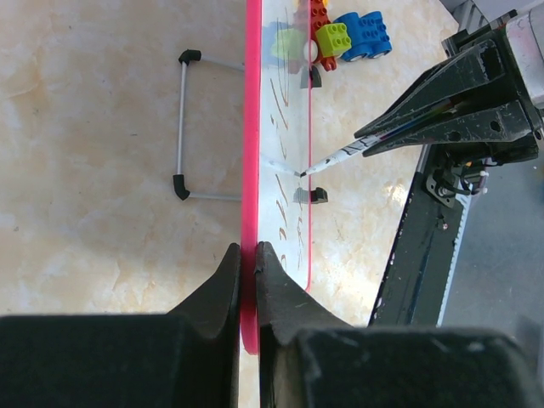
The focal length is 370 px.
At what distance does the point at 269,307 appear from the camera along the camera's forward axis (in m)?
0.083

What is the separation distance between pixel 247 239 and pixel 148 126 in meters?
0.257

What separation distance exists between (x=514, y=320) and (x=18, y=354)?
786mm

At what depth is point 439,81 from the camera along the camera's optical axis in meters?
0.240

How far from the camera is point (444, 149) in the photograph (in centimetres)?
58.8

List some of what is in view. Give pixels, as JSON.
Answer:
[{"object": "thin wire stand", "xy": [179, 183]}]

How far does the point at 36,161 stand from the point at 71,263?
92 millimetres

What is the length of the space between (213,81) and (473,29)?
1.853 ft

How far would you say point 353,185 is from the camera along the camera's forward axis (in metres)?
0.492

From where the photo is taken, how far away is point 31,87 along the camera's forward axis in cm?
30.0

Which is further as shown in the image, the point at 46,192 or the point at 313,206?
the point at 313,206

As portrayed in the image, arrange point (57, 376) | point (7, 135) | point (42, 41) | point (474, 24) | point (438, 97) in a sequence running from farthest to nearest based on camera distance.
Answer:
point (474, 24)
point (42, 41)
point (7, 135)
point (438, 97)
point (57, 376)

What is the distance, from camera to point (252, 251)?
12.9 cm

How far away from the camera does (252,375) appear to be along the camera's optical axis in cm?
8.7

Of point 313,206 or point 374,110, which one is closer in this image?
point 313,206

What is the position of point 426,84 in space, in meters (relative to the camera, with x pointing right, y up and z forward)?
(0.103, 0.080, 0.250)

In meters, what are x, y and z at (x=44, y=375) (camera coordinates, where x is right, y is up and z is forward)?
(-0.019, -0.015, 0.030)

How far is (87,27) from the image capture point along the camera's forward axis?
0.329 metres
